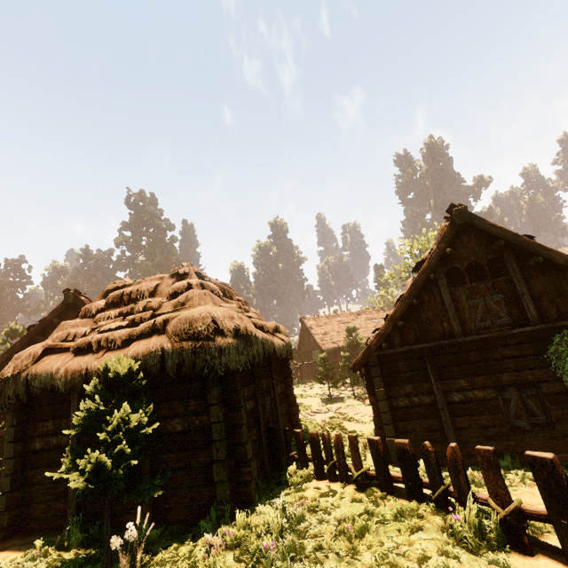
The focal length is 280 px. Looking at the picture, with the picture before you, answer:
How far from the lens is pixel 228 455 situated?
5.93m

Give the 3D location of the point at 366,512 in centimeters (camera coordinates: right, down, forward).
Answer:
(134, 368, 457)

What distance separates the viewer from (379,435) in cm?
948

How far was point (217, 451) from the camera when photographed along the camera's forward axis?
593 centimetres

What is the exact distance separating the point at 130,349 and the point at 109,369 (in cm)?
79

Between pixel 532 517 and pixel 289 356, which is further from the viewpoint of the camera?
pixel 289 356

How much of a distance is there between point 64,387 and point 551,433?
1268 cm

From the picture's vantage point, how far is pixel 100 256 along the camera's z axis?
75.6 m

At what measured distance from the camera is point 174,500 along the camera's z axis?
20.4 ft

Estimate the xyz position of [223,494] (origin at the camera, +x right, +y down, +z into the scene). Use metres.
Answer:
(-1.23, 4.25, 5.73)

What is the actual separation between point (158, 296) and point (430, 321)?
29.4 feet

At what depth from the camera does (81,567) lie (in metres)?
5.05

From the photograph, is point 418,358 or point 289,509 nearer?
point 289,509

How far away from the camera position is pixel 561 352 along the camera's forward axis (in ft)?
26.3

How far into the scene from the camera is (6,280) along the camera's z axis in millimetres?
59812

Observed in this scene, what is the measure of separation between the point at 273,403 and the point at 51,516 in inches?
242

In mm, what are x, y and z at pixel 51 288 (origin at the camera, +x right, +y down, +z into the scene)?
(-64660, 1360, 79125)

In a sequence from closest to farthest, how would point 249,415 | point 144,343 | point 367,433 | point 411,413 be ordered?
point 144,343 < point 249,415 < point 411,413 < point 367,433

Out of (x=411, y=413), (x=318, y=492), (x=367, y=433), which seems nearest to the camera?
(x=318, y=492)

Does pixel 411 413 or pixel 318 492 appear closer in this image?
pixel 318 492

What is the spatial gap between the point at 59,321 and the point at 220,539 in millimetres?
13708

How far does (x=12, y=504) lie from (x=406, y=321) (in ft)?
39.4

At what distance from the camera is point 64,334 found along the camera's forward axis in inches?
311
